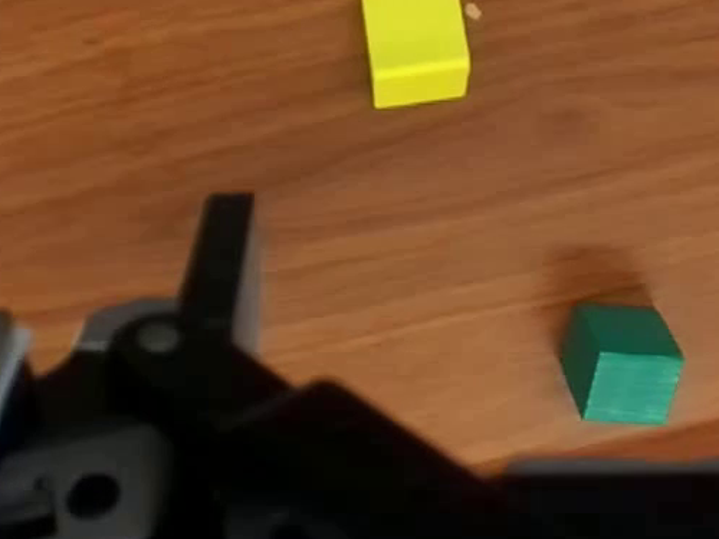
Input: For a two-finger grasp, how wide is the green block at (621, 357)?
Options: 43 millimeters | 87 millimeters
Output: 43 millimeters
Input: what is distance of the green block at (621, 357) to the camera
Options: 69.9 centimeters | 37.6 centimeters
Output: 37.6 centimeters
